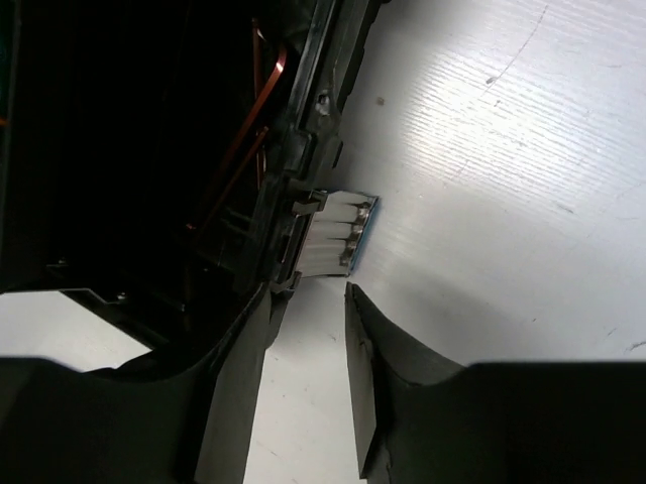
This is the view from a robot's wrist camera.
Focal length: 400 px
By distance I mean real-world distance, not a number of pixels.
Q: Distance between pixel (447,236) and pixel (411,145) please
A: A straight line from pixel (447,236) to pixel (411,145) would be 70 mm long.
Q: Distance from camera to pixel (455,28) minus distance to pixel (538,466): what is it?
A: From the camera, pixel (455,28) is more distant than pixel (538,466) by 230 mm.
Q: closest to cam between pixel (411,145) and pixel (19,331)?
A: Of pixel (411,145) and pixel (19,331), the lower depth value goes to pixel (411,145).
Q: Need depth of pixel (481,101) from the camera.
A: Judging by eye, pixel (481,101) is 260 mm from the camera.
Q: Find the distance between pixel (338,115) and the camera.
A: Seen from the camera, pixel (338,115) lies at a depth of 198 mm.
